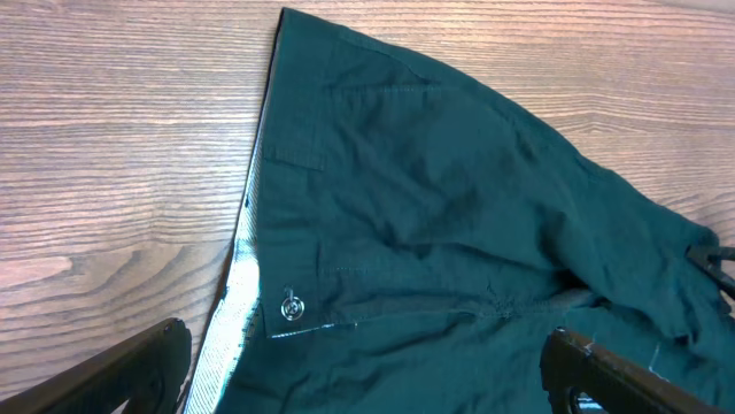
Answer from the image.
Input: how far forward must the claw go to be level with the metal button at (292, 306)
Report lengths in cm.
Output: 12.3 cm.
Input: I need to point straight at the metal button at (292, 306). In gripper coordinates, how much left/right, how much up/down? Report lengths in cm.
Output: Left by 5.0 cm / down by 9.5 cm.
